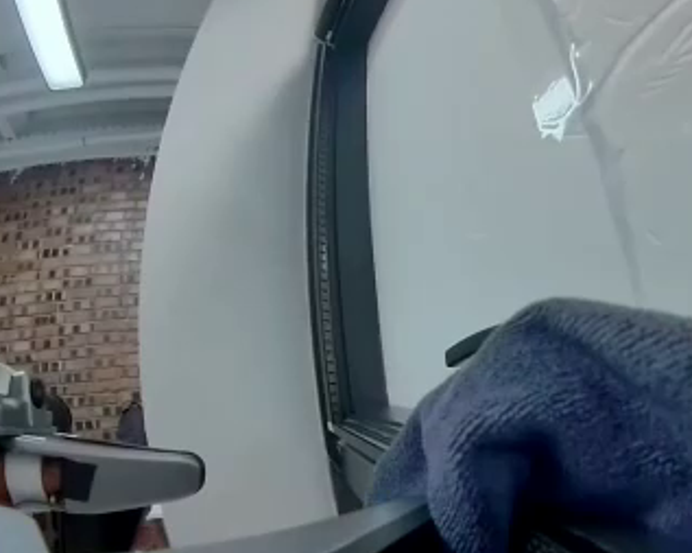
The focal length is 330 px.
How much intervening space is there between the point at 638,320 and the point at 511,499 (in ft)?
0.184

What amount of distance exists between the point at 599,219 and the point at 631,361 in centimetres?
12.1

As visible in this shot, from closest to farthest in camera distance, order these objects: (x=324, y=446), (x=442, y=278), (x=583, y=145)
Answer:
(x=583, y=145), (x=442, y=278), (x=324, y=446)

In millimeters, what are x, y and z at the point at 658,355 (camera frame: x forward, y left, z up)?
(47, -65, -15)

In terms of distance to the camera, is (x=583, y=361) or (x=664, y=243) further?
(x=664, y=243)

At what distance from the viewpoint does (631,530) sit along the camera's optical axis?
4.2 cm

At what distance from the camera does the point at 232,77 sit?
28.02 inches

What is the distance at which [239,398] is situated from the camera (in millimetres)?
545

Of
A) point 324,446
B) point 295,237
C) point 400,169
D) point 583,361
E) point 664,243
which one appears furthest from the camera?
point 295,237

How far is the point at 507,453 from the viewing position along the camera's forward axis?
2.59 inches

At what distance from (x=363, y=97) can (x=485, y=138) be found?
45.5cm

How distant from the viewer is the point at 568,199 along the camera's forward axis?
6.33 inches

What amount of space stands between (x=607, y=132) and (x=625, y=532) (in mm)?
185

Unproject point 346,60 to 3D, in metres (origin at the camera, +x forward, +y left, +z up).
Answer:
(0.659, 0.027, 0.438)

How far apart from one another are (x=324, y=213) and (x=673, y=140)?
0.484 meters

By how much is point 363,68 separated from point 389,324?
0.526 m

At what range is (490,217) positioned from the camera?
0.777 ft

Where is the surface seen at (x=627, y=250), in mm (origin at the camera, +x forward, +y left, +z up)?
(121, -131, 19)

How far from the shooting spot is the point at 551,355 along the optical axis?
0.228 feet

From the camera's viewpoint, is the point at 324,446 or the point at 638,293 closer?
the point at 638,293

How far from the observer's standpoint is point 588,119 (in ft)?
0.485

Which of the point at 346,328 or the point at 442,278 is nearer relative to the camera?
the point at 442,278

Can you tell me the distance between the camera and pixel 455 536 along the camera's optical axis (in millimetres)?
64
